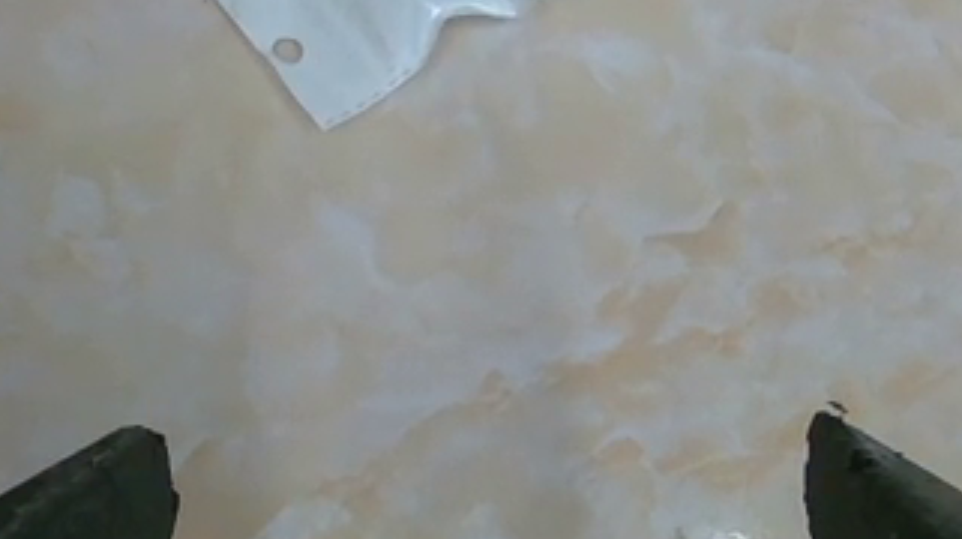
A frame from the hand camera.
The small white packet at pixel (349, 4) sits 7.3in from the gripper's fingertips.
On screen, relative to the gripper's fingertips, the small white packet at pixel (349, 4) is higher.
